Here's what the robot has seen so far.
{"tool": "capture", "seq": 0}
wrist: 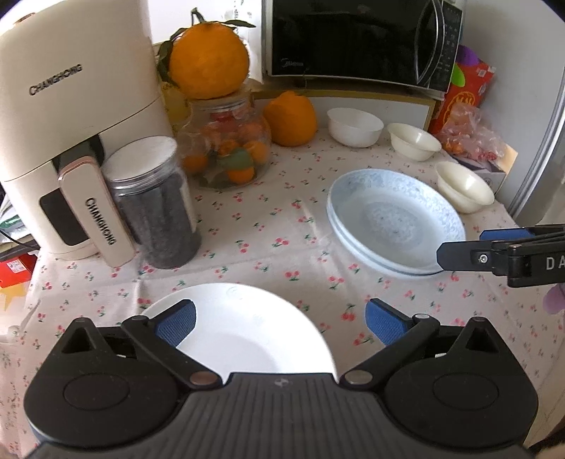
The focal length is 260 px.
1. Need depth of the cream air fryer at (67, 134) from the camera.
16.4 centimetres.
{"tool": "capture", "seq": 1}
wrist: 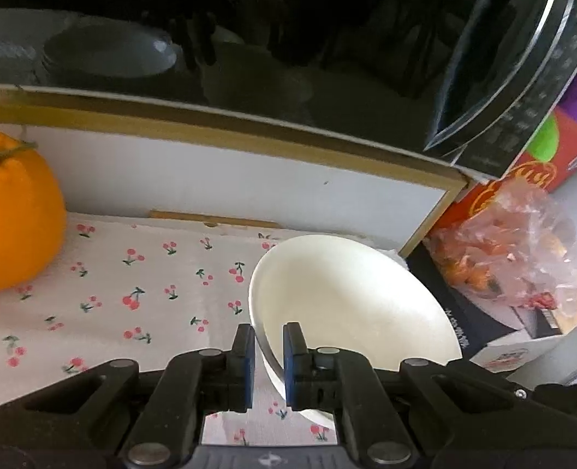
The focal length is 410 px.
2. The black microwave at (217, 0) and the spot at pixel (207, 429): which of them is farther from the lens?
The spot at pixel (207, 429).
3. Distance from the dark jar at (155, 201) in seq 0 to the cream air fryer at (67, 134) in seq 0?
11.4 centimetres.
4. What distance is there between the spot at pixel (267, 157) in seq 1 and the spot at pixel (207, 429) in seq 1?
21.3 centimetres.
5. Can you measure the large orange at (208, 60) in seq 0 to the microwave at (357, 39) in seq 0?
31.7 centimetres.
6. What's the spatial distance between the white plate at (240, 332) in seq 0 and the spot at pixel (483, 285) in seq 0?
29.4 centimetres.
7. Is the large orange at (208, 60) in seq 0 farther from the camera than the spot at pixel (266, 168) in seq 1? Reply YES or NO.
NO.
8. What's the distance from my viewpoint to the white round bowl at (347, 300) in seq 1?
21.7 centimetres.
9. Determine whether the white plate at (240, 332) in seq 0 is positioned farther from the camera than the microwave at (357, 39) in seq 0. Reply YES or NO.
NO.
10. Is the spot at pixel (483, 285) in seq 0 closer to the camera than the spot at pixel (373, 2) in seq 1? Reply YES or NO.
NO.
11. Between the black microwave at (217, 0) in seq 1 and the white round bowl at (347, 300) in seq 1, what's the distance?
17.7 centimetres.
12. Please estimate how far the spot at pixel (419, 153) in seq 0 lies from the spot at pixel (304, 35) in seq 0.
29.1 centimetres.
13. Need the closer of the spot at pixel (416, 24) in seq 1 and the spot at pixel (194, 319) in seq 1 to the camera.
The spot at pixel (416, 24) in seq 1.
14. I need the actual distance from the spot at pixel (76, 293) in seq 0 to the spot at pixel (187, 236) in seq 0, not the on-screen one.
15.7 centimetres.
